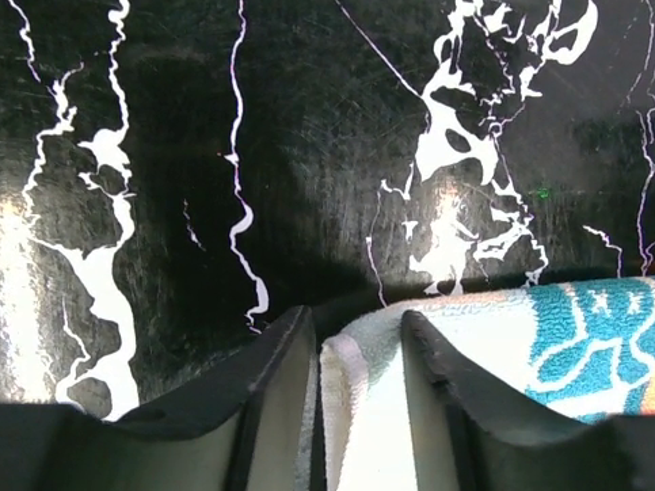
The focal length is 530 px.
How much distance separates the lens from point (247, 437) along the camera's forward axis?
0.271 feet

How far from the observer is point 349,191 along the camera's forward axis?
0.148 meters

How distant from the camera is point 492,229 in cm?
16.5

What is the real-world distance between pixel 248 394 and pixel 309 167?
7.3cm

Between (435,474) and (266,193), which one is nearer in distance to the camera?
(435,474)

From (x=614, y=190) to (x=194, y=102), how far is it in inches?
5.47

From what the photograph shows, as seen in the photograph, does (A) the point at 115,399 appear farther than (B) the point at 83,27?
Yes

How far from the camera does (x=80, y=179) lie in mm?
128

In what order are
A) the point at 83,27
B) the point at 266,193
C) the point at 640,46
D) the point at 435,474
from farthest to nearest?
the point at 640,46 → the point at 266,193 → the point at 83,27 → the point at 435,474

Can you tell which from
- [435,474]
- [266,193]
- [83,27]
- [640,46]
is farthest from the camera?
[640,46]

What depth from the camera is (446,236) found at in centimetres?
16.1

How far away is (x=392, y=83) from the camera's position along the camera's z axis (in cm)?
14.4

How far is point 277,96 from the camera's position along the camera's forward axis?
0.136 m

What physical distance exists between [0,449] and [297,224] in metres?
0.115

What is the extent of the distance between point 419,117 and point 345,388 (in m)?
0.078

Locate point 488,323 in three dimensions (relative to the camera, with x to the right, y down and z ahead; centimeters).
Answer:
(4.8, 2.3, 15.4)

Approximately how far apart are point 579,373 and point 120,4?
16.9cm

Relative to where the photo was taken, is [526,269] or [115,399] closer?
[115,399]

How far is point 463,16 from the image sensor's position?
0.145m

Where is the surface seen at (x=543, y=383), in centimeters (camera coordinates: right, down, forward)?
(7.1, 4.5, 16.8)

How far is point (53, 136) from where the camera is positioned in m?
0.124

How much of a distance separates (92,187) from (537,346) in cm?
13.3

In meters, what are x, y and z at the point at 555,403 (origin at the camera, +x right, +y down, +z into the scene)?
(0.078, 0.054, 0.173)
